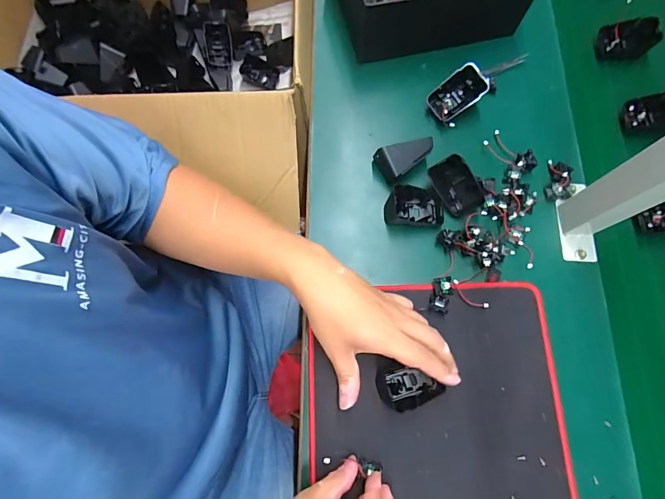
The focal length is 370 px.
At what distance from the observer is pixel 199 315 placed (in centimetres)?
43.8

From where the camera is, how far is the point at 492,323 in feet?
1.391

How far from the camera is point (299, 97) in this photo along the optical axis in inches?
17.78

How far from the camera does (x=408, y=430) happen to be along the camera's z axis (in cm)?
39.5

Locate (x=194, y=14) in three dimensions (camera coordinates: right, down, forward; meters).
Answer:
(-0.238, -0.404, 0.646)

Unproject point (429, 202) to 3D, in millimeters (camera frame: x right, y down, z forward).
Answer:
(119, -58, 460)

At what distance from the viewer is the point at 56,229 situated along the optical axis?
24.2cm

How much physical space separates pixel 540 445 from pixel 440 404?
10.7 centimetres

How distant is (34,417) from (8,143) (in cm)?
16.4

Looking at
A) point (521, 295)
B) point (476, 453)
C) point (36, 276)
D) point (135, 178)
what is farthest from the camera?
point (521, 295)

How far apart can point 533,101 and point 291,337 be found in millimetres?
500

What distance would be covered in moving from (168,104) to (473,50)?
1.362 ft

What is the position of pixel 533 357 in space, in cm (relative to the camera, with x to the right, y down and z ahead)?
(22.2, 12.0, 41.5)

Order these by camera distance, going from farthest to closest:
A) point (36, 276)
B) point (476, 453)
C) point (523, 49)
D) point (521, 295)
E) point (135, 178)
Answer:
point (523, 49)
point (521, 295)
point (476, 453)
point (135, 178)
point (36, 276)

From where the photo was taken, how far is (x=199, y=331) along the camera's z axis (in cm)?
41.2

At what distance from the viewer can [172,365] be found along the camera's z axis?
32.6 centimetres

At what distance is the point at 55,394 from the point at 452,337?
0.361 metres

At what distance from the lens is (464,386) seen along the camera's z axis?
411mm

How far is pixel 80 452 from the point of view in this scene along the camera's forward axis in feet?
0.754

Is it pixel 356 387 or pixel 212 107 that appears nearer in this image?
pixel 356 387

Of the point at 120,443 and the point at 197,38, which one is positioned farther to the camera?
the point at 197,38

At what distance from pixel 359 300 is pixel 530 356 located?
21.3cm

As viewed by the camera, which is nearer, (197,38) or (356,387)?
(356,387)
